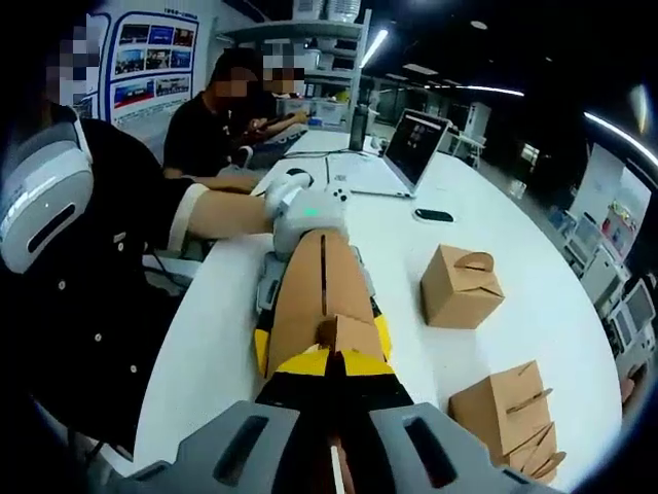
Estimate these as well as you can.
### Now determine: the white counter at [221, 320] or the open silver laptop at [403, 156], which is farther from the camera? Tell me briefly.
The open silver laptop is further away.

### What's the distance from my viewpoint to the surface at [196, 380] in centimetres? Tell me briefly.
Roughly 18.5 cm.

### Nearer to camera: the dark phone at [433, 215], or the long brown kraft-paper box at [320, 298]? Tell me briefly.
That would be the long brown kraft-paper box.

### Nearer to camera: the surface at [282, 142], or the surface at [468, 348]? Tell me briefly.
The surface at [468, 348] is closest.

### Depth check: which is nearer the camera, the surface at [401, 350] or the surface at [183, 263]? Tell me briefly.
the surface at [401, 350]

